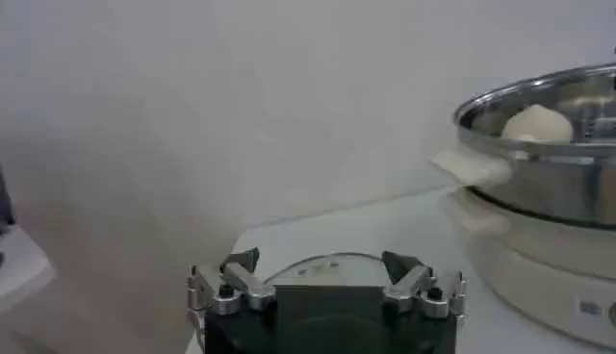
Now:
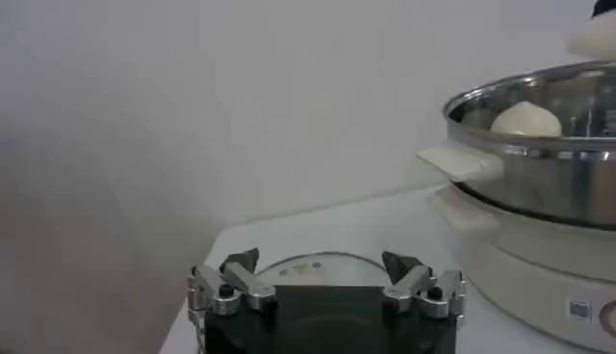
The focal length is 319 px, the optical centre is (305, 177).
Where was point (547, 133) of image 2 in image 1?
[557, 136]
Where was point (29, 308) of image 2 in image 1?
[58, 308]
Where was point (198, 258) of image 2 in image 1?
[216, 259]
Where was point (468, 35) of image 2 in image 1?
[478, 39]
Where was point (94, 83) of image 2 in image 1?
[118, 94]
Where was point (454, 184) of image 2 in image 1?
[465, 187]
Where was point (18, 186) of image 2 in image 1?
[49, 193]
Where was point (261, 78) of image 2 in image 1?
[276, 86]
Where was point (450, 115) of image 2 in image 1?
[460, 121]
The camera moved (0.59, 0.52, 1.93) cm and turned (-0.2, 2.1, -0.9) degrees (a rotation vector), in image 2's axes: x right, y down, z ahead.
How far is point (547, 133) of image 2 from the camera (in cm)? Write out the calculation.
Match in image 1: (557, 136)
Lens distortion: small
With the camera's turn undone = (557, 136) rotated by (0.2, -2.1, 0.9) degrees = (539, 140)
Shift in x = 539 - 547 = -8 px, too small to triangulate
Depth by eye: about 37.9 cm
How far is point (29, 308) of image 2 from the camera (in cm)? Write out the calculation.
Match in image 1: (58, 308)
Lens distortion: small
With the camera's turn undone = (58, 308) rotated by (0.2, -2.1, 0.9) degrees = (37, 307)
Shift in x = 37 - 29 = 8 px, too small to triangulate
Depth by eye: about 89.6 cm
